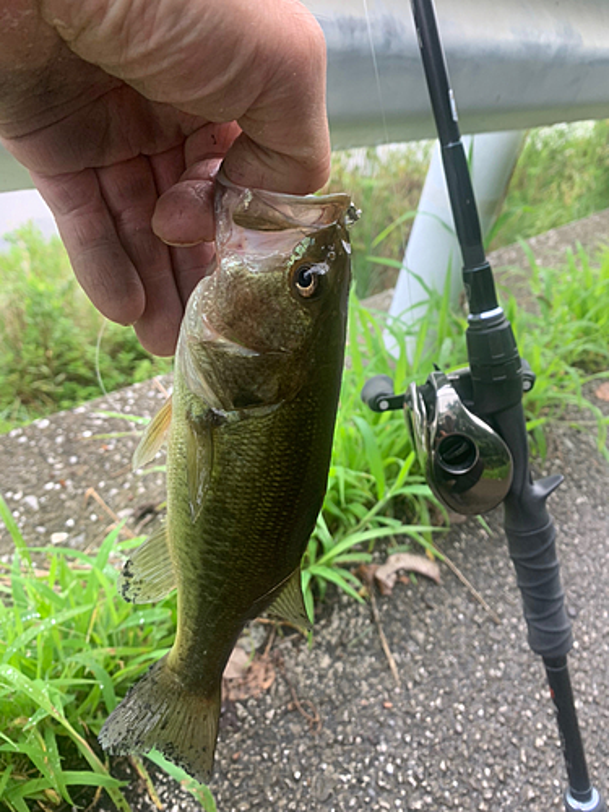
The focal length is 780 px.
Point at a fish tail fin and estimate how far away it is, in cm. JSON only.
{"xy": [166, 721], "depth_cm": 35.4}
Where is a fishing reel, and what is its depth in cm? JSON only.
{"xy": [450, 439], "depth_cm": 37.9}
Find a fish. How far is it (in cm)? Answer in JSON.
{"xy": [241, 455], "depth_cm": 32.3}
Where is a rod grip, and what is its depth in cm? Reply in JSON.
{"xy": [541, 590], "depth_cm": 43.0}
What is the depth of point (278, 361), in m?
0.322
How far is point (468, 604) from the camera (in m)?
0.583
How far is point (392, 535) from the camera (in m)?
0.615
